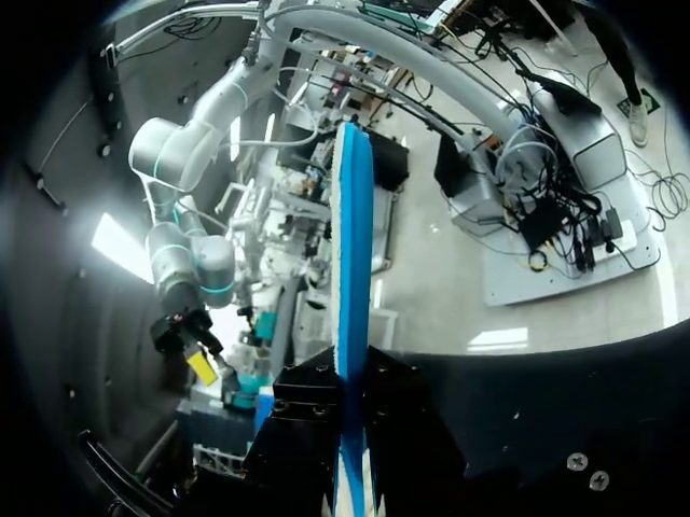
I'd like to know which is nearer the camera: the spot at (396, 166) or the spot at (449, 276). The spot at (449, 276)
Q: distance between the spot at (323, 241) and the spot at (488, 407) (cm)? Around 315.4 cm
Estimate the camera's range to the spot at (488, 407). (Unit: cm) Around 13.2 cm
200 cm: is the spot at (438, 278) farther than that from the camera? No
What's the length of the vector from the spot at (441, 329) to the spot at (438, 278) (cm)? Around 30.2 cm
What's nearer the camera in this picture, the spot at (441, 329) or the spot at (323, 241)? The spot at (441, 329)
